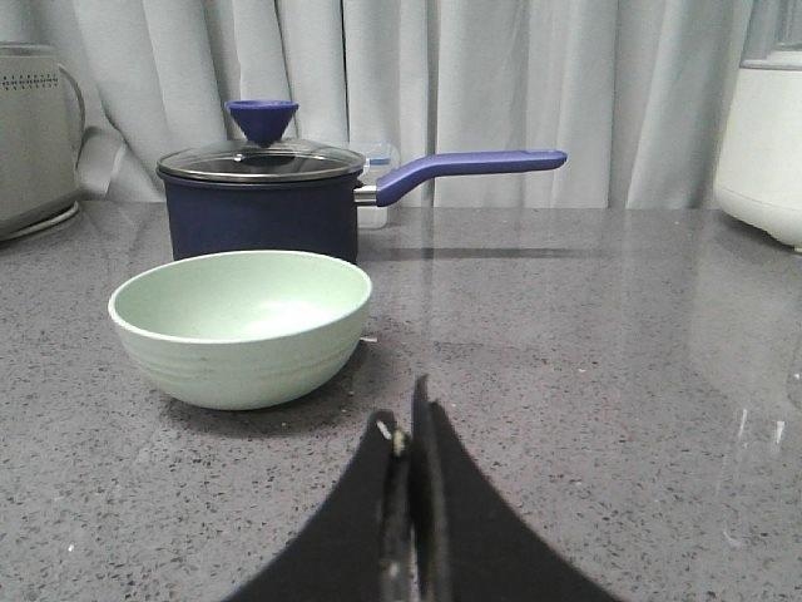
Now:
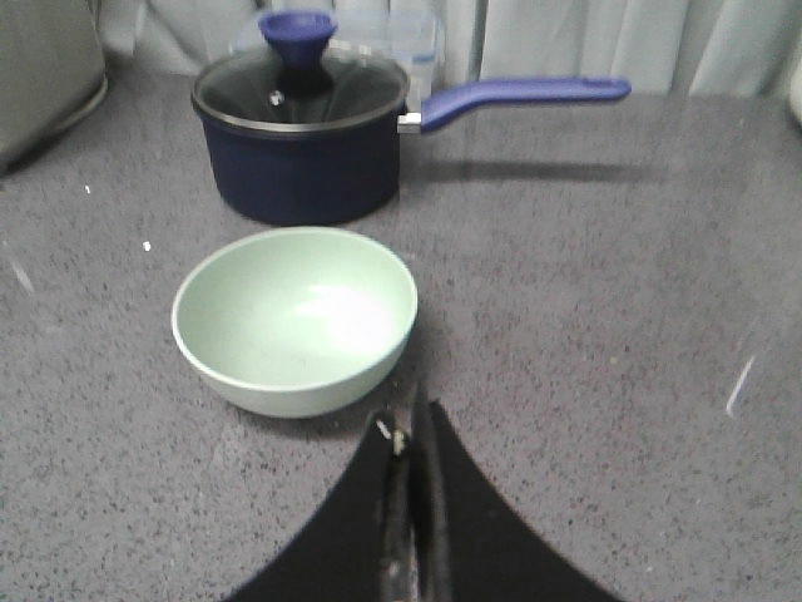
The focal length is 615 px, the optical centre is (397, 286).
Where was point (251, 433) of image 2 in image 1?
[185, 435]
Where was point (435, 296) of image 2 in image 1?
[394, 331]
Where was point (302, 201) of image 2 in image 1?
hidden
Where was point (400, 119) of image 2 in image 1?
[356, 190]
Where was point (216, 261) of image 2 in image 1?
[164, 273]
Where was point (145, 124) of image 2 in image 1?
[111, 230]
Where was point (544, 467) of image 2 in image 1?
[518, 450]
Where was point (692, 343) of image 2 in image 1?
[660, 356]
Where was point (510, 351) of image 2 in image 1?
[474, 367]
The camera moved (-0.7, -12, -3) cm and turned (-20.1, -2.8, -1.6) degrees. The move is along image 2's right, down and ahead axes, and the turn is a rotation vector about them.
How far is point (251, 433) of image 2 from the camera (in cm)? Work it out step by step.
Same point in image 1: (185, 435)
Lens distortion: small
Corrected for the turn = (185, 435) rotated by (20.1, 2.8, 1.6) degrees = (221, 210)
Parallax in y = 210 - 433 = -223 px
Pixels from centre = 210 - 286 = -76 px
Depth = (focal length * move down - pixels from centre * move ahead) / parallax = (615 * (-12) - (-76) * (-3)) / (-223) = (-7380 - 228) / (-223) = -7608 / (-223) = 34.1 cm
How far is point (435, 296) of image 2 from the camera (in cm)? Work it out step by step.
Same point in image 1: (394, 331)
Lens distortion: small
Corrected for the turn = (394, 331) rotated by (20.1, 2.8, 1.6) degrees = (427, 111)
Parallax in y = 111 - 296 = -185 px
Pixels from centre = 111 - 286 = -175 px
Depth = (focal length * move down - pixels from centre * move ahead) / parallax = (615 * (-12) - (-175) * (-3)) / (-185) = (-7380 - 525) / (-185) = -7905 / (-185) = 42.7 cm
